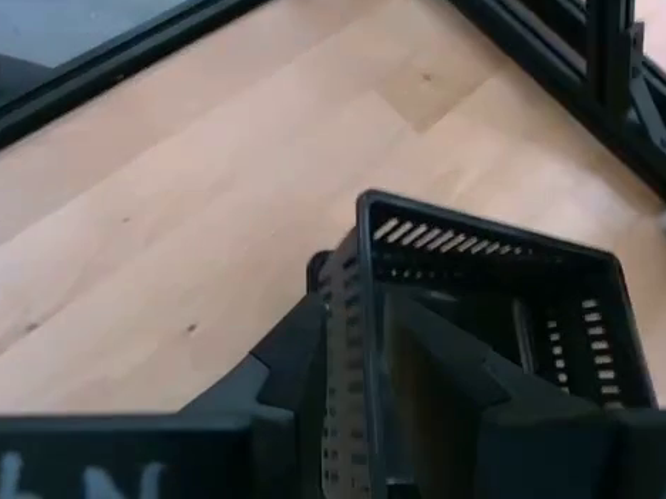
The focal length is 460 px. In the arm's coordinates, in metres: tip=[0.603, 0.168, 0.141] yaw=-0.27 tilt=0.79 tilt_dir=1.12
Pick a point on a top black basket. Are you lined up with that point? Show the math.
Top black basket: at (545, 337)
Where the gripper would land if lowered vertically: (288, 389)
Offset right in the picture ≈ 0.139 m
Offset up in the picture ≈ 0.029 m
Picture right, in the arm's axes = (cos(yaw), sin(yaw)) = (cos(-0.27), sin(-0.27)) = (0.964, -0.267)
Picture up, in the arm's axes = (-sin(yaw), cos(yaw)) = (0.267, 0.964)
Move = offset right × picture right + offset up × picture up = 0.139 × (0.964, -0.267) + 0.029 × (0.267, 0.964) = (0.142, -0.009) m
Target = tip + move = (0.603, 0.168) + (0.142, -0.009) = (0.745, 0.159) m
Distance to move = √(0.142² + (-0.009)²) = 0.142 m
Lined up (within 0.02 m)? 0.142 ≥ 0.02, so no
